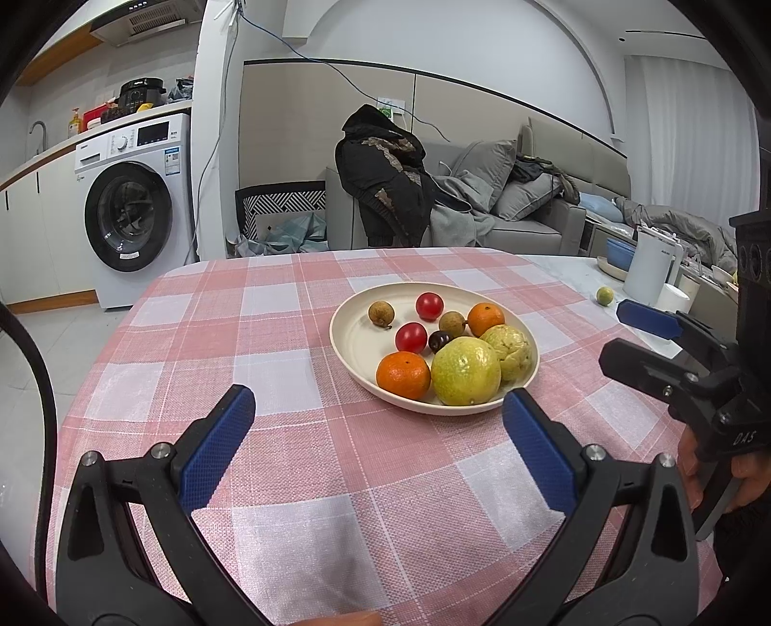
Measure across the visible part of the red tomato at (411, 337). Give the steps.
Physical size ≈ 2.8 cm
Endpoints: (395, 335), (427, 339)
Size in the image = √((427 - 395)² + (339 - 335)²) = 32 px
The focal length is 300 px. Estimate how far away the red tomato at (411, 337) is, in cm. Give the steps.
Distance from the camera = focal length · physical size / size in the image = 300 · 2.8 / 32 = 26.2 cm
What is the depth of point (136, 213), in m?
1.06
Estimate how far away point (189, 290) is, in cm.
35.6
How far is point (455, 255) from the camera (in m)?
0.54
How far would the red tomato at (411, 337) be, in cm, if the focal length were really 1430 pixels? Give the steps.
Distance from the camera = focal length · physical size / size in the image = 1430 · 2.8 / 32 = 125.1 cm
